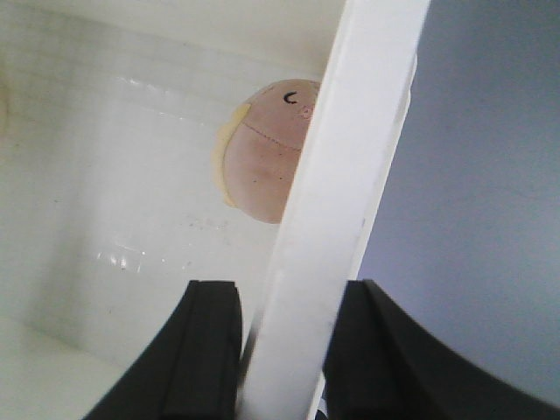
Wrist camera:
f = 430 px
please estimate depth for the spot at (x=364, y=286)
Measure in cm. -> 10.9 centimeters.
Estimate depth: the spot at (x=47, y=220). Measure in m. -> 0.366 meters.
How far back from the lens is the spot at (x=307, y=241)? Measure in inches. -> 3.5 inches.
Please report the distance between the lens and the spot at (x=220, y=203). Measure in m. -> 0.302 meters.
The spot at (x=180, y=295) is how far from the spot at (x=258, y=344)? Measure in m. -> 0.269 meters.
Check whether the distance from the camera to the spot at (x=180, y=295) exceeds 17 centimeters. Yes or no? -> Yes.
